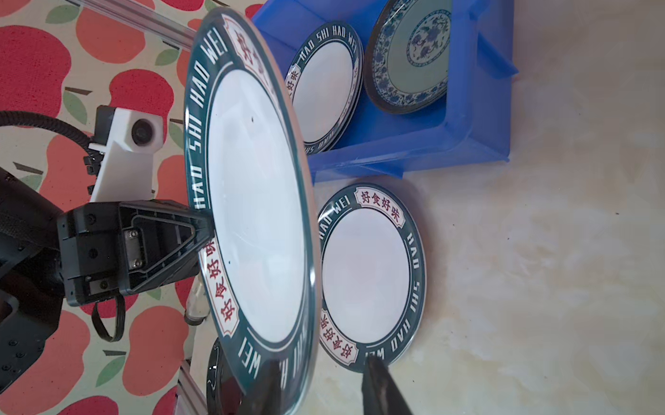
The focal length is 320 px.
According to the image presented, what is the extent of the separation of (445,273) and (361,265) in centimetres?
10.0

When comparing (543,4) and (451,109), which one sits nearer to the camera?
(451,109)

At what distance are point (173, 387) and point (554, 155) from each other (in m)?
0.886

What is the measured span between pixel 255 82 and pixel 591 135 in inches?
8.71

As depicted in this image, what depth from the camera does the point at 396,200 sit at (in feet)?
1.020

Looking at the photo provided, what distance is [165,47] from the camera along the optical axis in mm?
743

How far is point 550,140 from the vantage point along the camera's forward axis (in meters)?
0.234

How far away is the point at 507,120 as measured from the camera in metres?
0.251

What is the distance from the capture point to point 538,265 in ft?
0.754

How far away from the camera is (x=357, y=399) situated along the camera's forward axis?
0.340 m

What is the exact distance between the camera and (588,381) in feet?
0.667

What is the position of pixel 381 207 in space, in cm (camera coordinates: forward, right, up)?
(33.6, 5.1, 0.1)

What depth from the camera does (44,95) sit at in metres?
0.603

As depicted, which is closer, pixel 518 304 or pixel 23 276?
pixel 518 304

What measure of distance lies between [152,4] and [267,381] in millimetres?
840

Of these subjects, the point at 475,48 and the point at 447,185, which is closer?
the point at 475,48

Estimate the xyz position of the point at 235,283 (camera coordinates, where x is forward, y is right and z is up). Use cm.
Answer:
(19.8, -6.1, -4.4)
